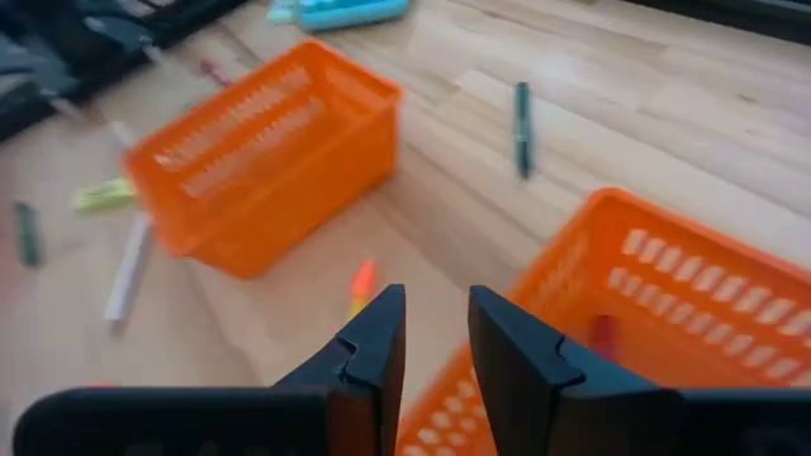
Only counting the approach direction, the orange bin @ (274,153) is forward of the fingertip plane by 21.4 cm.
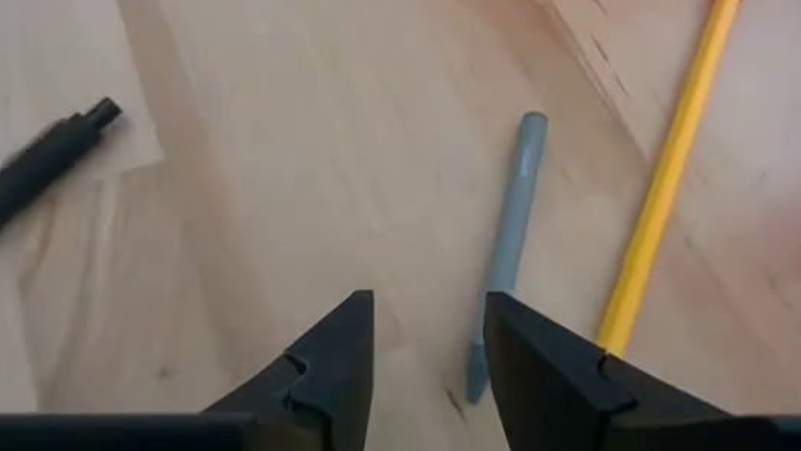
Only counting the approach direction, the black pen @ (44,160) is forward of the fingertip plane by 4.2 cm.
